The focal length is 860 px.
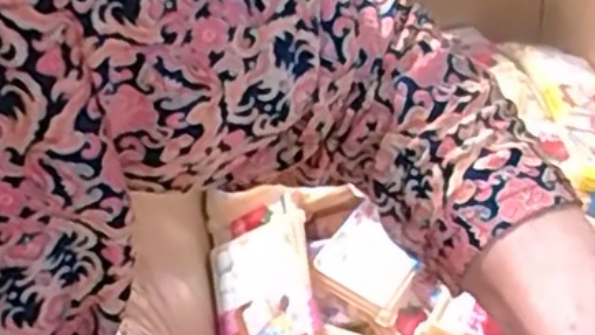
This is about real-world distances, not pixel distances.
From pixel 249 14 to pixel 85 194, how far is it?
0.072m

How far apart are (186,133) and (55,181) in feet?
0.137

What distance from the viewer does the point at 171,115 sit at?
25.9cm

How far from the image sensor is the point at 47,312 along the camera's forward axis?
0.289m

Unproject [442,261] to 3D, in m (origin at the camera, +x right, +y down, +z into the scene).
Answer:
(0.053, 0.035, 0.311)

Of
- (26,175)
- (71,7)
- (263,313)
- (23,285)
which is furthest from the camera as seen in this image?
(263,313)

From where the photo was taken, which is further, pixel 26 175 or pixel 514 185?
pixel 514 185

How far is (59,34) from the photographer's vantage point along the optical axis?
223 mm

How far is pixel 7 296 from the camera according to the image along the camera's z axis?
27.4 centimetres

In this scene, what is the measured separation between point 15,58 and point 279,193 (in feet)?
1.483

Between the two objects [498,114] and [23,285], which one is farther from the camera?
[498,114]

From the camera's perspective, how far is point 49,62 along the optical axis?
0.224 m

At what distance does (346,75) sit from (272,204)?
0.369 m

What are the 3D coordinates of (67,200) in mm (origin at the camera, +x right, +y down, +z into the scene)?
(-67, 10, 258)

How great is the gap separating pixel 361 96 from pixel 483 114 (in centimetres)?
4.5

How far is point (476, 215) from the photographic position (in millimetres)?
290

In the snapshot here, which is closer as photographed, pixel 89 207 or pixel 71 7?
pixel 71 7

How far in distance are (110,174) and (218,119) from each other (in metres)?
0.037

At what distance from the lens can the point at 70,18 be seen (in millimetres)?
223

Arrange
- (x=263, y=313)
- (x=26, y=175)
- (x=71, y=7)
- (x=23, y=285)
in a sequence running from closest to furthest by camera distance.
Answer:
(x=71, y=7) < (x=26, y=175) < (x=23, y=285) < (x=263, y=313)

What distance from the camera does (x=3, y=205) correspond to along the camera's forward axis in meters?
0.252

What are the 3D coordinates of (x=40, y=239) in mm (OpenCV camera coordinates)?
(-77, 22, 269)

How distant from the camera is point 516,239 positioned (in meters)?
0.280
